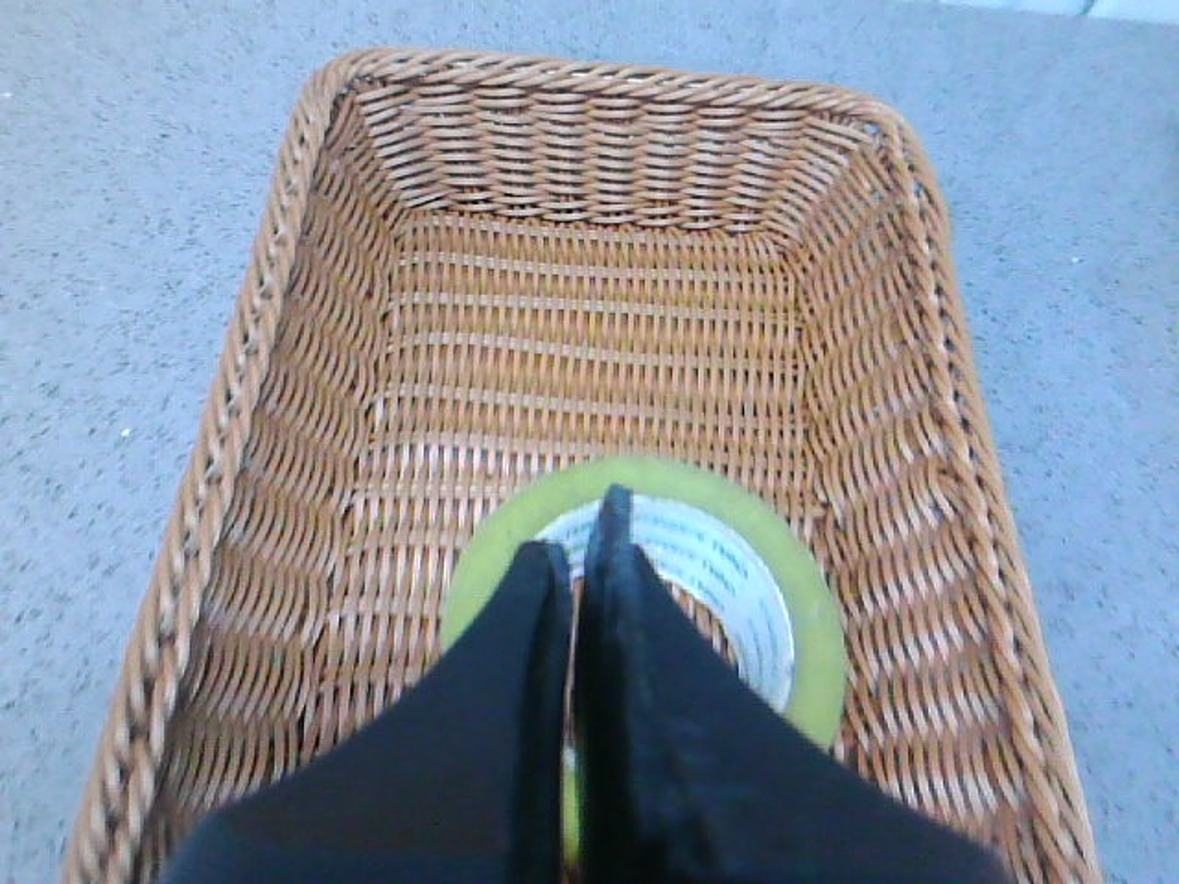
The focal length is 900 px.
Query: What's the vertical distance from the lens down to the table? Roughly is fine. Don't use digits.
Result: Thirty centimetres.
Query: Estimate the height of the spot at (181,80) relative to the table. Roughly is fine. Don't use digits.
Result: Zero centimetres.
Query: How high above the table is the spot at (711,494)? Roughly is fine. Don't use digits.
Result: Seven centimetres.
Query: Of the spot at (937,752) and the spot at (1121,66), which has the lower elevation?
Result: The spot at (1121,66).
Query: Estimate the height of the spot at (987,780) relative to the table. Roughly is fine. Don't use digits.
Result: Five centimetres.
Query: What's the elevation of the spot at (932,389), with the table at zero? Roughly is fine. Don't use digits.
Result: Six centimetres.
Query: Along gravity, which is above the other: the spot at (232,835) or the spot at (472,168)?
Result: The spot at (232,835).
